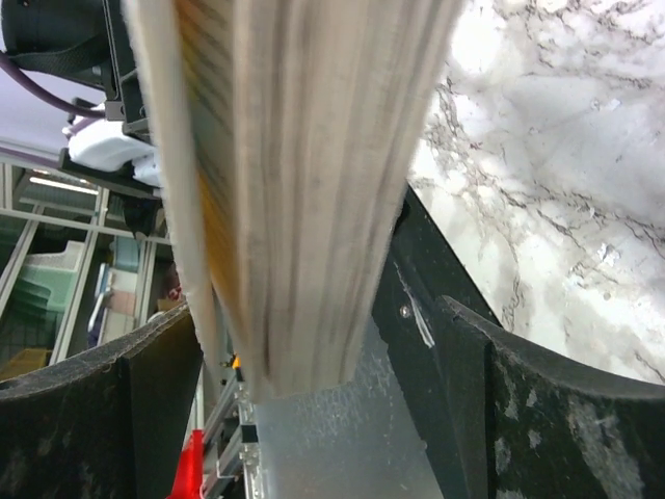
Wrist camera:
Quick one: depth of the surface at 230,177? Tell me briefly. -> 7.5 centimetres or so.
I want the one farther from the camera, the surface at 24,276 or the surface at 387,349. Tell me briefly. -> Farther: the surface at 24,276
The surface at 165,267: less than 550 centimetres from camera? (yes/no) -> yes
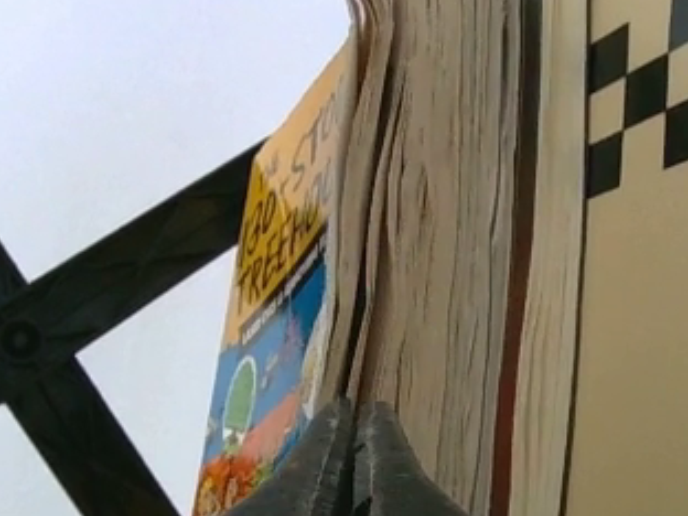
Quick one: depth of the surface at 261,426? Tell me briefly. -> 21.9 centimetres or so.
I want the one farther from the camera, the surface at 34,356 or the surface at 490,457. Tell me briefly. -> Farther: the surface at 34,356
The surface at 495,91: less than 30 centimetres from camera? (yes/no) -> yes
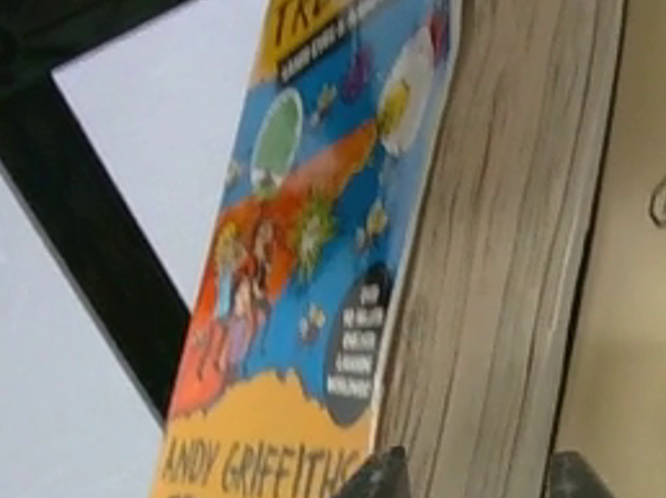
Quick one: depth of the surface at 231,243? Tell me briefly. -> 27.5 centimetres or so.
I want the one farther from the camera, the surface at 300,375 or the surface at 130,135. Tell me briefly. -> Farther: the surface at 130,135
The surface at 636,68: less than 30 centimetres from camera? (yes/no) -> yes
